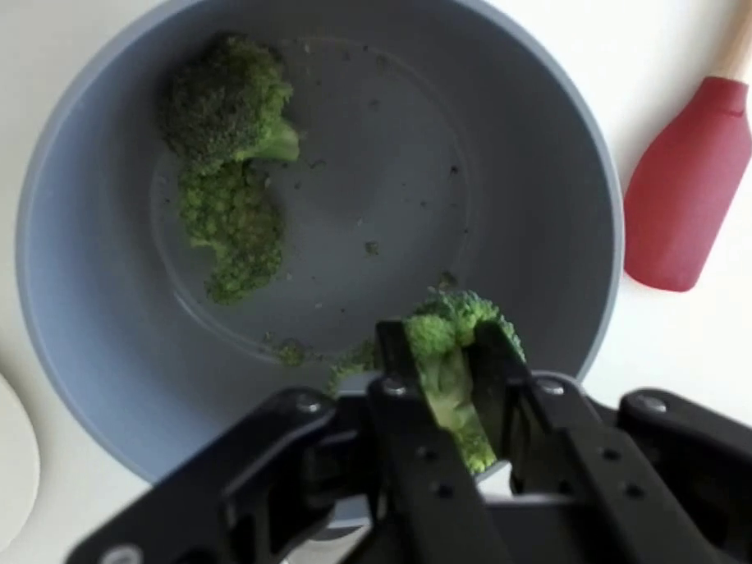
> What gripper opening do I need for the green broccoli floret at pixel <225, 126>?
5.5 cm
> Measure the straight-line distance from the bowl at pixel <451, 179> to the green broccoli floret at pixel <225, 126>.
12.3 cm
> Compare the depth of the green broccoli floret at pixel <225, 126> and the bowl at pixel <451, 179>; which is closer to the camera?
the green broccoli floret
